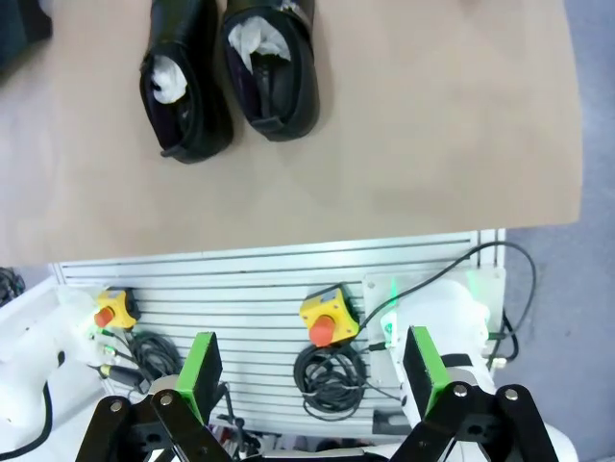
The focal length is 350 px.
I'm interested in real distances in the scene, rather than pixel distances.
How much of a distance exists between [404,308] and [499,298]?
0.167 m

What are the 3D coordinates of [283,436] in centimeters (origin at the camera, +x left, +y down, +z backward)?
(5.9, 49.4, -78.0)

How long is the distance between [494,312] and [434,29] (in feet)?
1.456

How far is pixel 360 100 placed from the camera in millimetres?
356

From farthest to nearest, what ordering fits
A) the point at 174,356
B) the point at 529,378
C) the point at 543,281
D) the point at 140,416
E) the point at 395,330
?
the point at 529,378
the point at 543,281
the point at 174,356
the point at 395,330
the point at 140,416

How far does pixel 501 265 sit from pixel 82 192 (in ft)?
2.280

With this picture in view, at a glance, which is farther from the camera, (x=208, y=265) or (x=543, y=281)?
(x=543, y=281)

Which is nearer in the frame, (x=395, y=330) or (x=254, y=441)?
(x=395, y=330)

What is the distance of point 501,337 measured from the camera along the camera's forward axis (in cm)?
50.3

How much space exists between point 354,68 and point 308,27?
76mm

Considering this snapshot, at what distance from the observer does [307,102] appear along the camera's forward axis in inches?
12.36

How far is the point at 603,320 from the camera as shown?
117.6cm

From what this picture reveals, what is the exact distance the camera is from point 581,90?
932mm

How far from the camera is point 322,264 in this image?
584mm

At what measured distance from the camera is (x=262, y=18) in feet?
0.860

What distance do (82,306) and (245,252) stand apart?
0.483m

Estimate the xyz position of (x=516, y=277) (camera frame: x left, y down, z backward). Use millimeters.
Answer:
(-801, 148, -1169)

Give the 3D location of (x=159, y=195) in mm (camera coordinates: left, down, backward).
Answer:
(204, -59, -454)

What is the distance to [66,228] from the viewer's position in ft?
1.714

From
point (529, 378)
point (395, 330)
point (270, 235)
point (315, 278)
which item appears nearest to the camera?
point (270, 235)

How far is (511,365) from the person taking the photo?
133.8cm

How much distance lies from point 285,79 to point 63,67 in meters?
0.410
